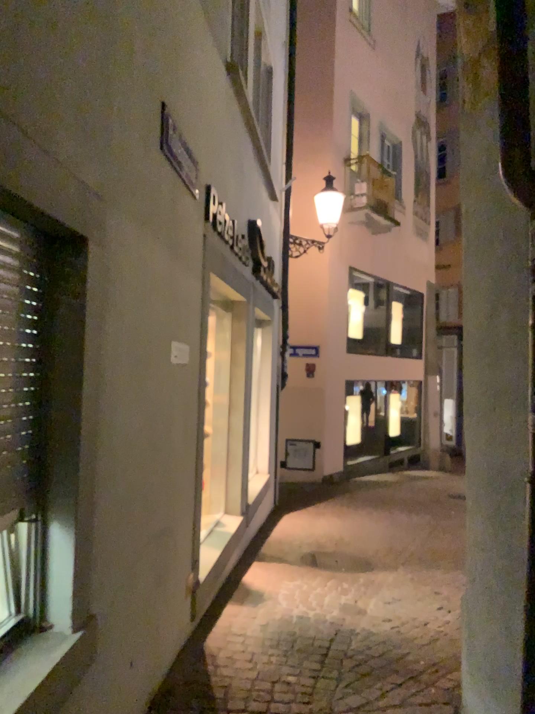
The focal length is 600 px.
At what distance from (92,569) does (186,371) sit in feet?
4.74

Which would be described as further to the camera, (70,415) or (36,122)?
(70,415)

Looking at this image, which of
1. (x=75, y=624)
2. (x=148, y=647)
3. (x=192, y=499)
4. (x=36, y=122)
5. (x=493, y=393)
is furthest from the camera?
(x=192, y=499)

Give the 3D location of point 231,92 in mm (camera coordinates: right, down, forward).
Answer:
(-252, -1845, 4285)

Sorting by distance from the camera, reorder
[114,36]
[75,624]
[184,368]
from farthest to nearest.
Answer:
1. [184,368]
2. [114,36]
3. [75,624]

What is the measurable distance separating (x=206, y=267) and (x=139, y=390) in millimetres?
1570

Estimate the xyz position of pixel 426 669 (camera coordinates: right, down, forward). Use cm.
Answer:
(82, 164, 306)

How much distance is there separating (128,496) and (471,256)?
1663mm

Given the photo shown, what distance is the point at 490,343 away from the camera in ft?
7.61

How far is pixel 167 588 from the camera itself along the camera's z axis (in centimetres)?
284

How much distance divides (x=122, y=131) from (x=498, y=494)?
1.92 m

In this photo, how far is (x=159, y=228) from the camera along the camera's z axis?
8.41ft

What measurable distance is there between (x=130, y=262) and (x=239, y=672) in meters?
2.13

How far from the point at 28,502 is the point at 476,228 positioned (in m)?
1.93

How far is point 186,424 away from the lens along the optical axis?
3238 millimetres

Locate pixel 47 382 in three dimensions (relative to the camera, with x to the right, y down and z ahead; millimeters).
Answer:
(-620, 93, 1689)

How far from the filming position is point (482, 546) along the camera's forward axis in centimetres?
226

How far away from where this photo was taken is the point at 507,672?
209 centimetres

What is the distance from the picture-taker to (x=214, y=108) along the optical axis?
12.6 feet

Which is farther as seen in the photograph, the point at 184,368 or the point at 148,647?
the point at 184,368

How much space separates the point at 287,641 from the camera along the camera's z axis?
134 inches

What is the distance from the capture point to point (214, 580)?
13.4ft

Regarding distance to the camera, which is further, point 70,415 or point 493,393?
point 493,393
